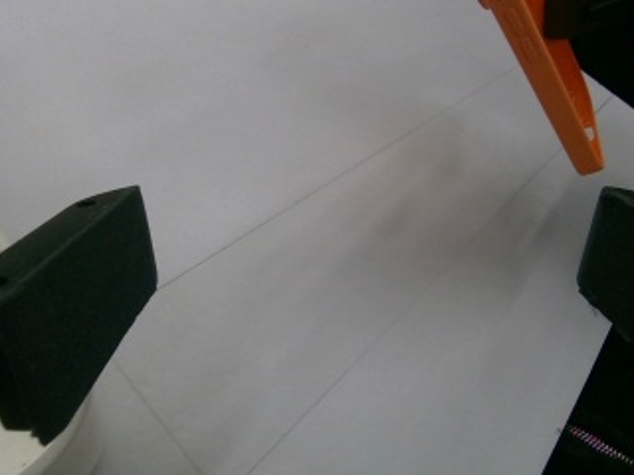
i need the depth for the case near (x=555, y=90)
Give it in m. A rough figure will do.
approx. 0.19m
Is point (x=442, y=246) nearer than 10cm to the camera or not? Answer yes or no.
no
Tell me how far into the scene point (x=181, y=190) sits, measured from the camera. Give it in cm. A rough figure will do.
approx. 25cm
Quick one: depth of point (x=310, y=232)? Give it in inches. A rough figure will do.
approx. 10in
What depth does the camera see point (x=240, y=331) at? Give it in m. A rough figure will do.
approx. 0.21m
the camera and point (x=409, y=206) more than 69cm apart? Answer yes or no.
no
